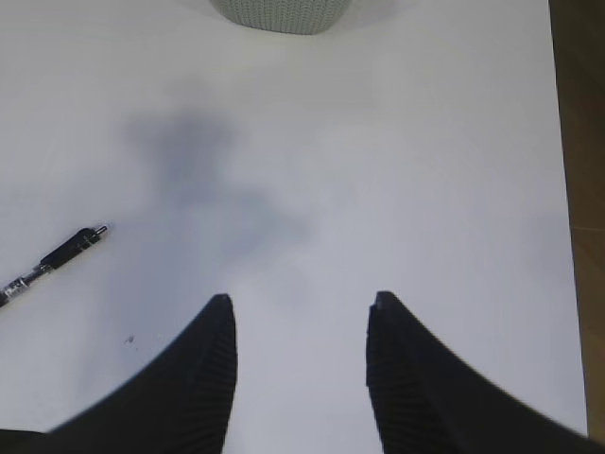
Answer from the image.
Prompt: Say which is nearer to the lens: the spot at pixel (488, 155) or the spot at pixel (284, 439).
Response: the spot at pixel (284, 439)

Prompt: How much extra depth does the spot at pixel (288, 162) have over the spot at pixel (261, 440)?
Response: about 0.063m

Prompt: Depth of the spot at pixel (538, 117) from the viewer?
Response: about 0.471m

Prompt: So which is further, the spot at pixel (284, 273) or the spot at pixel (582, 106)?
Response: the spot at pixel (582, 106)

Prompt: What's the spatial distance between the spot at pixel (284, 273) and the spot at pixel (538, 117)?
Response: about 0.301m

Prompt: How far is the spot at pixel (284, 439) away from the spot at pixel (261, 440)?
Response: about 0.018m

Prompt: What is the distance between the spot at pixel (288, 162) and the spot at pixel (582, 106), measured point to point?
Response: about 1.152m

